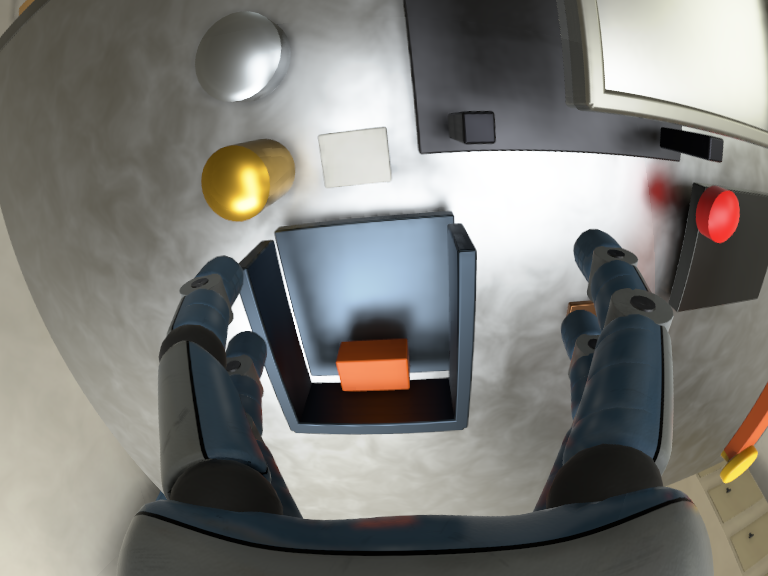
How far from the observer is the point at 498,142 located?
0.741 feet

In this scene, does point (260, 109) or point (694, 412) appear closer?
point (260, 109)

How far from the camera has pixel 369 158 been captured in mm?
258

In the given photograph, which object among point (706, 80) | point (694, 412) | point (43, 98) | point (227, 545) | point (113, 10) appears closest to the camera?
point (227, 545)

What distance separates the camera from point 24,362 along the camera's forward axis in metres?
1.03

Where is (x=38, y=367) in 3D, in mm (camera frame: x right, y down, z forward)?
(-1801, 414, 1120)

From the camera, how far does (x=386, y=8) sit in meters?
0.21

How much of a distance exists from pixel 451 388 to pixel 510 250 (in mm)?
133

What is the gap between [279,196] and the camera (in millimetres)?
259

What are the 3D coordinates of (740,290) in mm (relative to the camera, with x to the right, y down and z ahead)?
(438, 3, 262)

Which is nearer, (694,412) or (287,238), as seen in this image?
(287,238)

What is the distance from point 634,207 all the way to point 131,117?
0.50 metres

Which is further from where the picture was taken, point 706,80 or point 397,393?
point 397,393

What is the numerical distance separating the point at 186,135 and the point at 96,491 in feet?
7.59

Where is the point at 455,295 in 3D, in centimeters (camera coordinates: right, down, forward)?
(4.7, 0.5, 22.4)

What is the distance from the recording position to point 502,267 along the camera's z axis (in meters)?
0.30

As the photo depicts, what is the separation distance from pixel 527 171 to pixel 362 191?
14.0 cm

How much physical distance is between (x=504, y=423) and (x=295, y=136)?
40.1 cm

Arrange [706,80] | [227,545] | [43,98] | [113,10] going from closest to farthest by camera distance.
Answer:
[227,545] → [706,80] → [113,10] → [43,98]

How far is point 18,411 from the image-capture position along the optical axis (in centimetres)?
93.0

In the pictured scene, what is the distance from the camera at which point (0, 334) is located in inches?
35.39

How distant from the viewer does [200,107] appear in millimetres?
246

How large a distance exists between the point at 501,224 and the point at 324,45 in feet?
0.69
